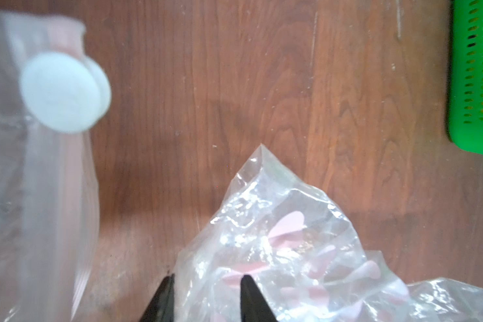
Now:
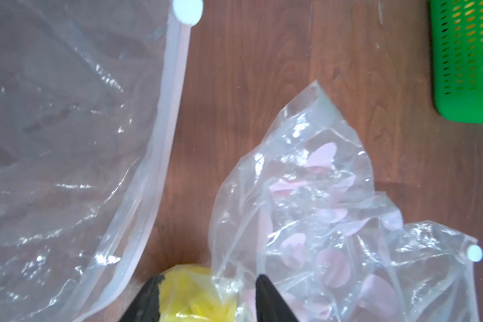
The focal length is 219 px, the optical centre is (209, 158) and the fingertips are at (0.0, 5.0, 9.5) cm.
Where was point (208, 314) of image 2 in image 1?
out of view
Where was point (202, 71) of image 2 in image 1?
[158, 131]
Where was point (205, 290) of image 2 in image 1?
out of view
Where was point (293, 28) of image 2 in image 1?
[291, 52]
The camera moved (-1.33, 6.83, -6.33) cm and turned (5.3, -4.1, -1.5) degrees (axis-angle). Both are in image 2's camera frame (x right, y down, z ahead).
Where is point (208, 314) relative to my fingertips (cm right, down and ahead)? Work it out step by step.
Same point in image 1: out of view, so can't triangulate
Depth by eye: about 14.7 cm
Right of the camera: about -0.1 cm
Down from the camera: about 9.8 cm
From the fingertips = (right, down, depth) - fingertips = (-0.1, 9.8, 14.7) - (0.0, 5.0, 9.5) = (-0.1, 4.8, 5.2) cm
Between the fingers? no
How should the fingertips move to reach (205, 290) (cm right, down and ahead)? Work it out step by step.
Same point in image 1: out of view, so can't triangulate
Depth by eye: about 15.6 cm
Right of the camera: about -0.3 cm
Down from the camera: about 8.8 cm
From the fingertips = (right, down, depth) - fingertips = (-0.3, 8.8, 15.6) - (0.0, 5.0, 9.5) = (-0.3, 3.8, 6.1) cm
Between the fingers? no
